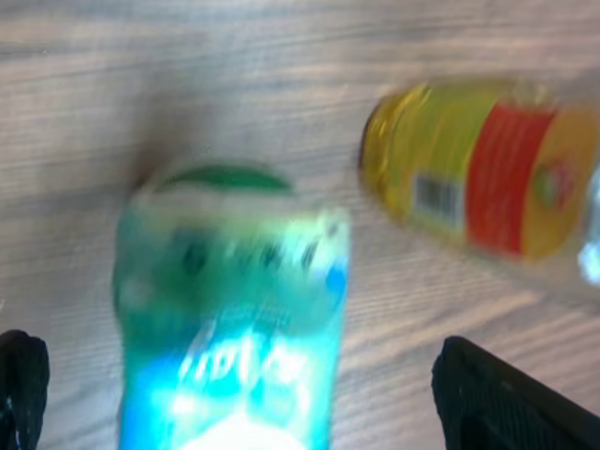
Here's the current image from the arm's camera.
> For this image, determine the depth of the green-capped container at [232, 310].
9.5cm
> how much do we translate the arm in the plane at right angles to the fingers to target the green-capped container
right 0.0cm, then up 0.9cm
